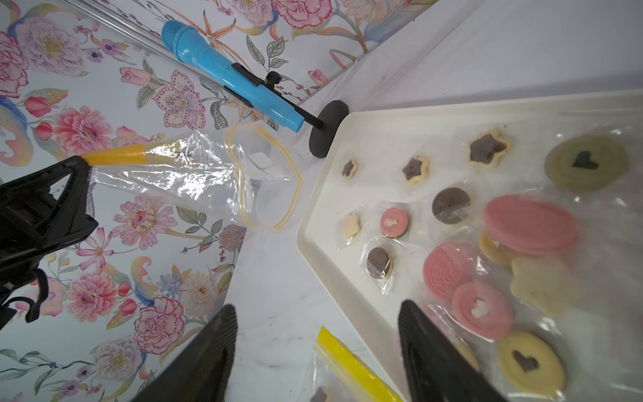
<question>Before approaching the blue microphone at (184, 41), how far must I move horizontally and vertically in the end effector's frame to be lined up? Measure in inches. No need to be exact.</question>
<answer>Go 7 inches to the left and 5 inches up.</answer>
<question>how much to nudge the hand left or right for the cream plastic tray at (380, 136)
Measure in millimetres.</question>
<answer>88 millimetres to the right or so.</answer>
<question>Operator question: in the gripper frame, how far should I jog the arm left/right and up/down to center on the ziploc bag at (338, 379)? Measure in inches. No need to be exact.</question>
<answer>To center the ziploc bag at (338, 379) on the tool axis, the gripper moves 1 inch to the right and 8 inches down.</answer>
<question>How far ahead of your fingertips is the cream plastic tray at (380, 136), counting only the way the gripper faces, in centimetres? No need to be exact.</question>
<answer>Around 24 centimetres to go.</answer>
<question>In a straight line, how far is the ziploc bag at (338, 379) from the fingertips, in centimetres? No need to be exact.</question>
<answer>Around 21 centimetres, I'd say.</answer>
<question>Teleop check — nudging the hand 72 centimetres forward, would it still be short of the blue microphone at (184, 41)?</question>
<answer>No</answer>
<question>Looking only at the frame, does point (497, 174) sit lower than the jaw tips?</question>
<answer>No.</answer>
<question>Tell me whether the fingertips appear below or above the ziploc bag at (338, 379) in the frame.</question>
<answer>In the frame, the fingertips are above the ziploc bag at (338, 379).</answer>
